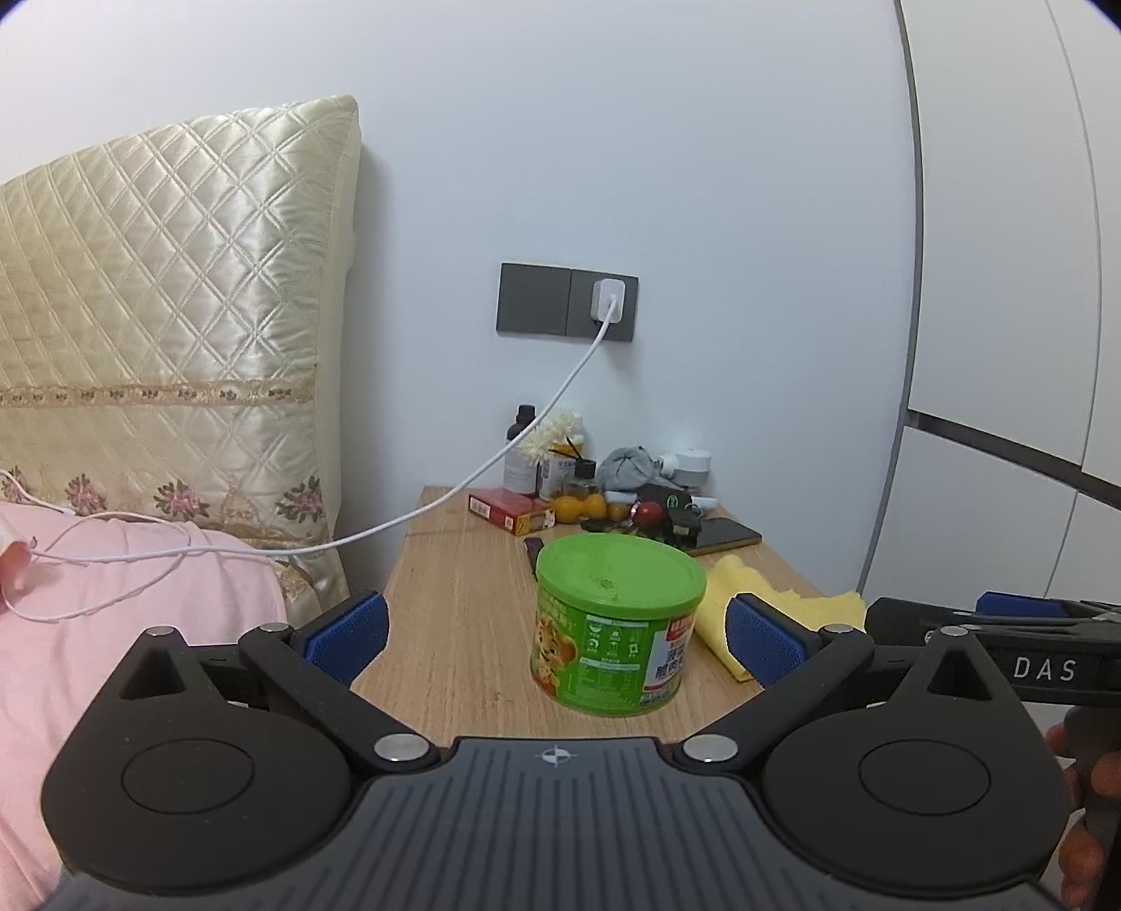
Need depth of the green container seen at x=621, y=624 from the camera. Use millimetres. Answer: 268 millimetres.
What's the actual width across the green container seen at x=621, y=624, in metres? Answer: 0.092 metres.
